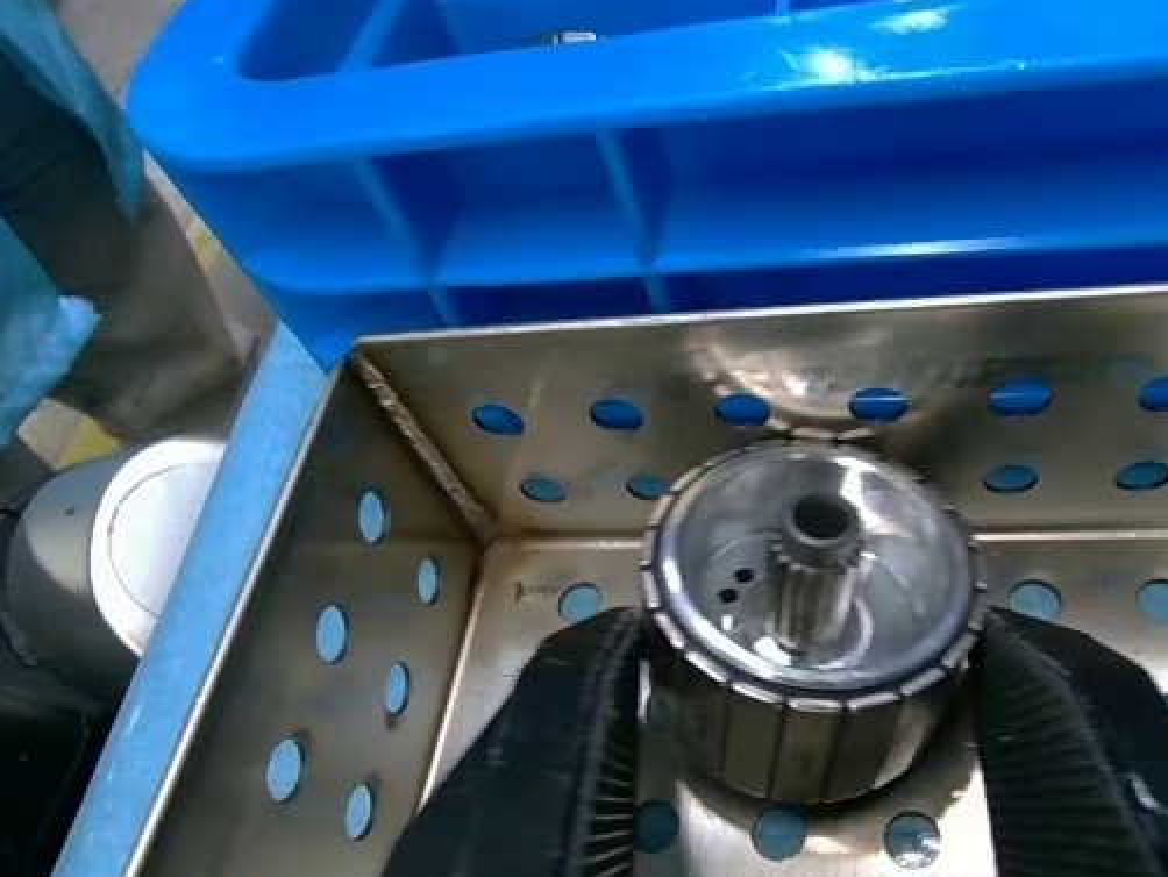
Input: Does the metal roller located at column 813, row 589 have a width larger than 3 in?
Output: no
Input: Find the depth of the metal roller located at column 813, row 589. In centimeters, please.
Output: 9 cm
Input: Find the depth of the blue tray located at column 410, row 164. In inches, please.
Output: 4 in
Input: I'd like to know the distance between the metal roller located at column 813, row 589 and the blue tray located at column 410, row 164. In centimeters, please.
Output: 6 cm
